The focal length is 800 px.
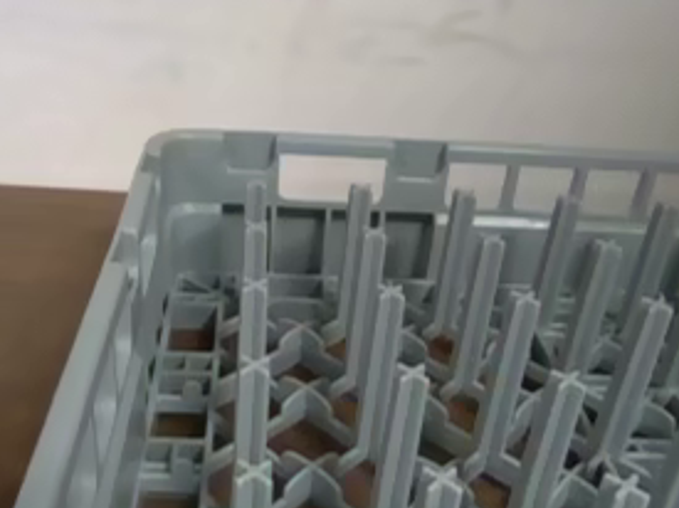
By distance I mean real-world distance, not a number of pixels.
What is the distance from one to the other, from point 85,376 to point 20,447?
0.14 meters

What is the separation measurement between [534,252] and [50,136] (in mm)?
365

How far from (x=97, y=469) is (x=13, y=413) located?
15.8 cm

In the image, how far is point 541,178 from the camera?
1.789 feet

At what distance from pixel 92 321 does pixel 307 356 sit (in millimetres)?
164

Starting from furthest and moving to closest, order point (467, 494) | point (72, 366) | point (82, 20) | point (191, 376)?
point (82, 20) > point (191, 376) > point (467, 494) > point (72, 366)

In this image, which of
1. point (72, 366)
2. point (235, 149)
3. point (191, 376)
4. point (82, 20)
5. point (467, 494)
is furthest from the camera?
point (82, 20)

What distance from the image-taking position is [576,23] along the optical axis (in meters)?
0.58

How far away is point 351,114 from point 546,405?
0.34m

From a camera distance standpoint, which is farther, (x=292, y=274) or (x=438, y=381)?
(x=292, y=274)

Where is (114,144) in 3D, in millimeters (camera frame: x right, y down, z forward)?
(-173, -84, 604)

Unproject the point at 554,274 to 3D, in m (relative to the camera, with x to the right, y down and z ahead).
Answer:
(0.117, 0.012, 0.458)

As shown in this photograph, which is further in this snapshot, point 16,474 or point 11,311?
point 11,311

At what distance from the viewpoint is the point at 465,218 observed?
45.1cm

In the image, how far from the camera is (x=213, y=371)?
39.2 centimetres

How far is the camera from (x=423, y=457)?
0.36 m

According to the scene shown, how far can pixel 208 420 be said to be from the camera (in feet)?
1.17

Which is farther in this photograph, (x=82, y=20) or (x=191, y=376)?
(x=82, y=20)

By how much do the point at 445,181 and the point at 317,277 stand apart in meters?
0.09

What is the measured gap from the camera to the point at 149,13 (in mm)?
563

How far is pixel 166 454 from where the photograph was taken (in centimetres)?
33.6

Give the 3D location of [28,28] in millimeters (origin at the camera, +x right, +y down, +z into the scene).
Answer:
(-224, -162, 562)

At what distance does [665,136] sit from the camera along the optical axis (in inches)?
24.41
